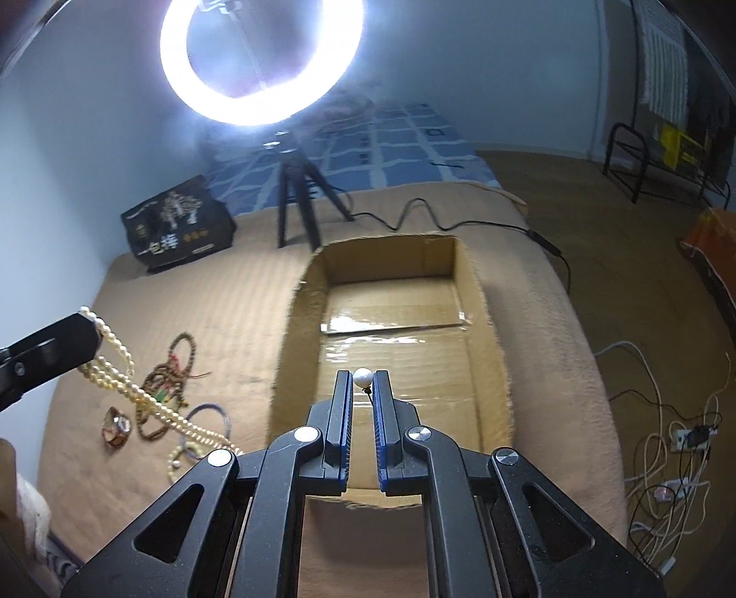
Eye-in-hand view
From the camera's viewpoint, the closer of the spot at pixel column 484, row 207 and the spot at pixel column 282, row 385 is the spot at pixel column 282, row 385.
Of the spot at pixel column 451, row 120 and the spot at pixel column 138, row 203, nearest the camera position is the spot at pixel column 138, row 203.
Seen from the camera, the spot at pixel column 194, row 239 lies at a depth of 45.7 cm.
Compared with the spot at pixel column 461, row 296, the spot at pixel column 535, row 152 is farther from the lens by 102.8 cm.
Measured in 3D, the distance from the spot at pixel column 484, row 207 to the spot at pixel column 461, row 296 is 23.3 cm.
